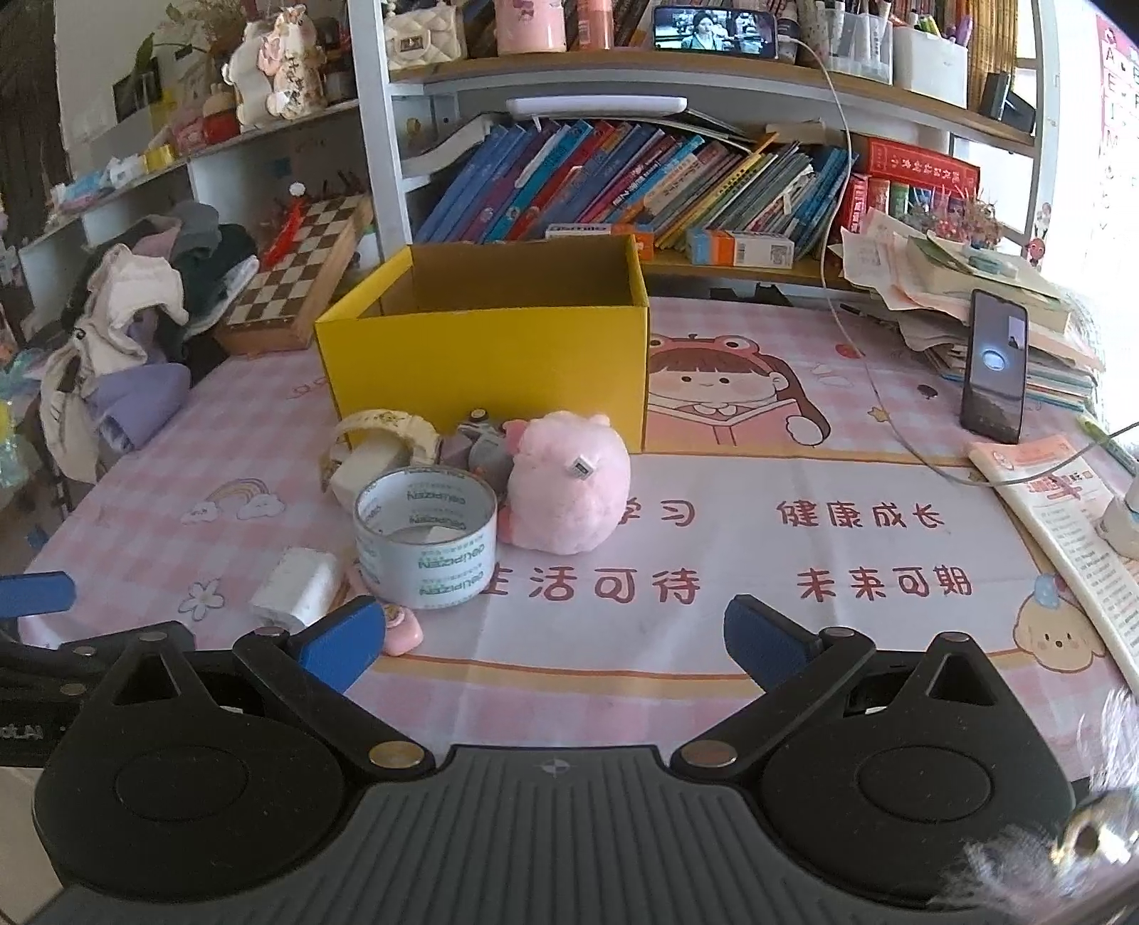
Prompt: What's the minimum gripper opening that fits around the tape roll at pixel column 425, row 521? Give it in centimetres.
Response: 7.5 cm.

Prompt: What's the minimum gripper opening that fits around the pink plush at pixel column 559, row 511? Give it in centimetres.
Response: 6.8 cm.

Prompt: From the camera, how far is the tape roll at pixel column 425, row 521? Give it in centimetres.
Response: 33.9 cm.

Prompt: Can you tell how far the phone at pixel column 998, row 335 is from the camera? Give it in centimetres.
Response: 39.1 cm.

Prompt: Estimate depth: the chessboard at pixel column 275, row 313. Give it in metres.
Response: 0.581 m.

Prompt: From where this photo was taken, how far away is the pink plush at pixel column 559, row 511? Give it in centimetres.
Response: 28.8 cm.

